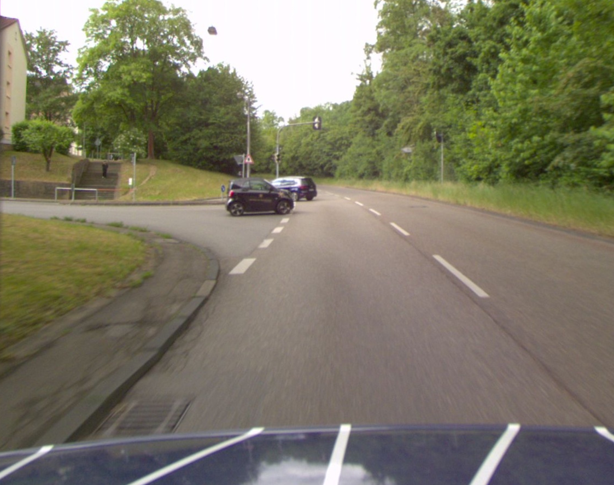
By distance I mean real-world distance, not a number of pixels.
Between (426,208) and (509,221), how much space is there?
688 centimetres

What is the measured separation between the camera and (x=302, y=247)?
11816 mm

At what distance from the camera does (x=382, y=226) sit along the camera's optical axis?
15114 mm

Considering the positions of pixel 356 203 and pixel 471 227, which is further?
pixel 356 203

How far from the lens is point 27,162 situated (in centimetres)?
3977

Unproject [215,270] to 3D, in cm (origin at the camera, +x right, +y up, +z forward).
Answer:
(-156, -45, 902)

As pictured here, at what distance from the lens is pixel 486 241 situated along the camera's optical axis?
1096 centimetres

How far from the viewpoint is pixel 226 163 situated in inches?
2362

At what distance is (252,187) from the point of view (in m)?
20.9

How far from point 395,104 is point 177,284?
3146cm

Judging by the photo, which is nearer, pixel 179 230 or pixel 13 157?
pixel 179 230

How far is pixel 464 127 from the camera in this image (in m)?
22.1

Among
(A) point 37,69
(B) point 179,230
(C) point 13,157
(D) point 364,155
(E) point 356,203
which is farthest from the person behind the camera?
(A) point 37,69

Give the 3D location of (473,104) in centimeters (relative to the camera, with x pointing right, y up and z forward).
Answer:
(846, 695, 2376)

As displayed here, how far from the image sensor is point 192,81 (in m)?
60.3

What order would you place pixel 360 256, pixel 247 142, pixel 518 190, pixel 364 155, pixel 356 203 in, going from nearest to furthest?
1. pixel 360 256
2. pixel 518 190
3. pixel 356 203
4. pixel 364 155
5. pixel 247 142

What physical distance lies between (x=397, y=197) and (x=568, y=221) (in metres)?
18.4

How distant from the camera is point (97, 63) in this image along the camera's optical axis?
50.0m

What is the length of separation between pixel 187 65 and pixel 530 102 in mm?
56958

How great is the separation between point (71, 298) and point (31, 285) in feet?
2.18

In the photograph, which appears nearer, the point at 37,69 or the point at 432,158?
the point at 432,158

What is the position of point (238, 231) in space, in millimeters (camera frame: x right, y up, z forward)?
(-2053, 425, 15870)

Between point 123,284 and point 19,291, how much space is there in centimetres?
145
